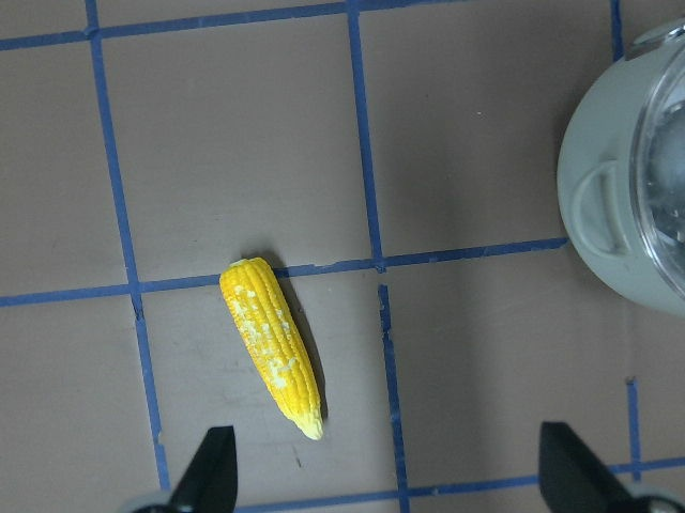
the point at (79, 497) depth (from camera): 20.1 inches
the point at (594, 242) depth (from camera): 14.4 inches
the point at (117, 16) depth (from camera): 18.1 inches
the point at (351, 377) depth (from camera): 19.7 inches
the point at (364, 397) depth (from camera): 19.8 inches
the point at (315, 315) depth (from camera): 19.4 inches
